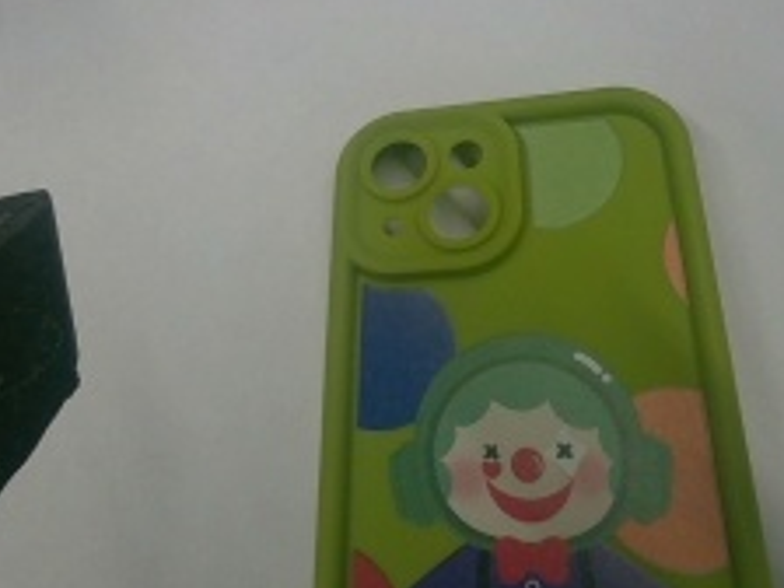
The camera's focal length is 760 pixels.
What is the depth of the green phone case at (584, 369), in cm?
14.0
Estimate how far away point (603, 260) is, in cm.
14.9
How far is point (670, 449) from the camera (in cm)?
13.1
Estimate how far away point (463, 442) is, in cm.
13.9
